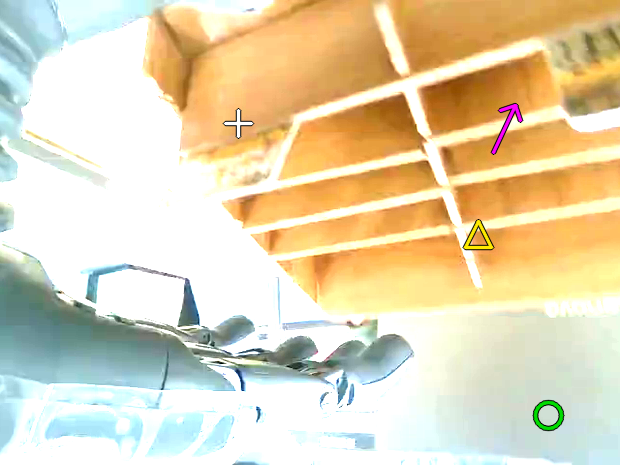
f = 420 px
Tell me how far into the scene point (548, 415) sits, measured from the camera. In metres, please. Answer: Approximately 0.320 m.
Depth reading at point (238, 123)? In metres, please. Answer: Approximately 0.168 m.
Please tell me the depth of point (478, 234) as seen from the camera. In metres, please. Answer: Approximately 0.235 m.
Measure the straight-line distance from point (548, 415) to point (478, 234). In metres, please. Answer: Approximately 0.185 m.
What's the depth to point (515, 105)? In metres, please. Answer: Approximately 0.145 m.
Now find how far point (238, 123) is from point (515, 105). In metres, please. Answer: Approximately 0.102 m.
